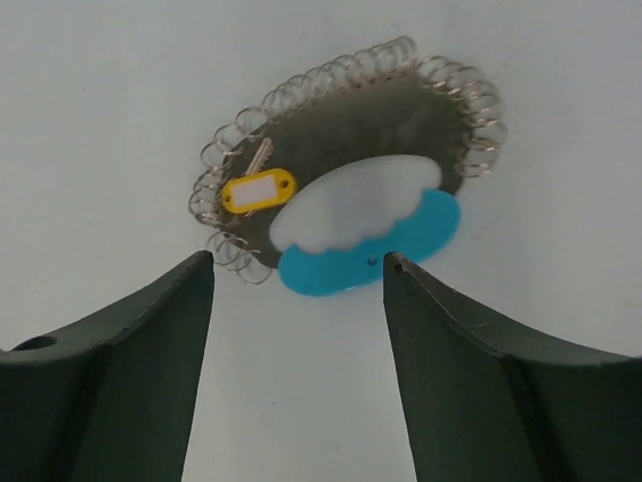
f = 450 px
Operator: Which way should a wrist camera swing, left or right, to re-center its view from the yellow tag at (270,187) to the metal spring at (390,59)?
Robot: right
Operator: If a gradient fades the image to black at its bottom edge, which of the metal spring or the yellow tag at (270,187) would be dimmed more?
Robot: the yellow tag
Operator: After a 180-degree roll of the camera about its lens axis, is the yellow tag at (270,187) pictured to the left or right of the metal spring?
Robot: right
